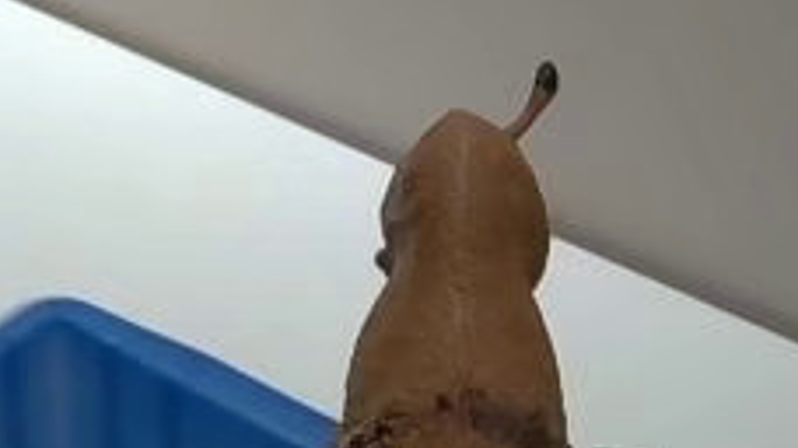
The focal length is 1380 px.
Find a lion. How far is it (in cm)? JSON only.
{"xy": [470, 362], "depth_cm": 16.3}
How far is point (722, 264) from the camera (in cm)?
55.2
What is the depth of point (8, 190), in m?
0.566
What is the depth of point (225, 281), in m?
0.531
